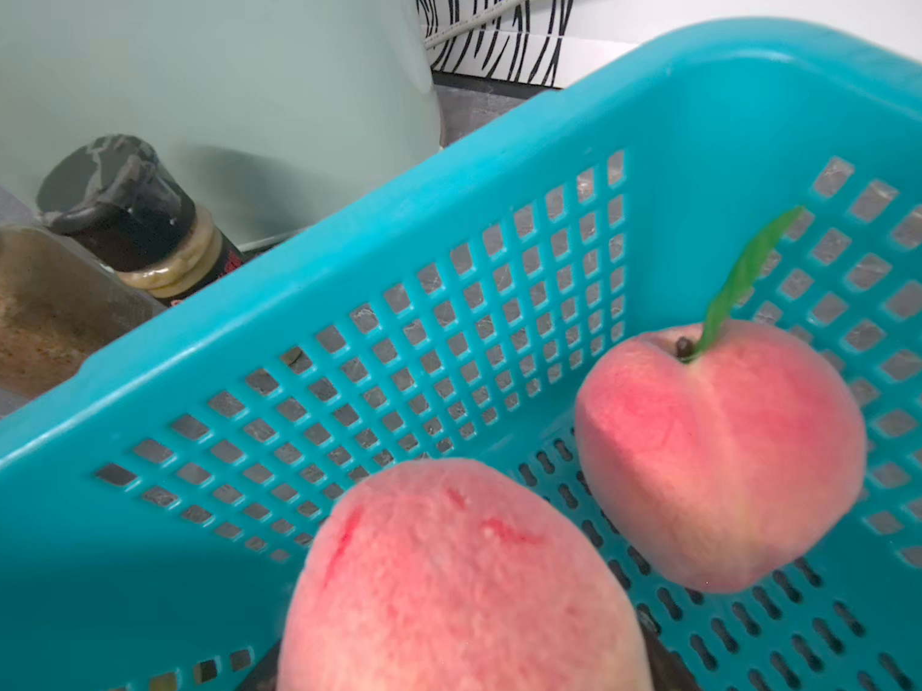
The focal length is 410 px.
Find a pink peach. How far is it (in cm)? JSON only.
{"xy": [464, 598], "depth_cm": 6.3}
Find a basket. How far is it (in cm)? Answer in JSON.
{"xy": [21, 598], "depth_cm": 9.8}
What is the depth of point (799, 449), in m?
0.096
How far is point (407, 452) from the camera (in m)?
0.155
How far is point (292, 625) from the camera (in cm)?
6.8
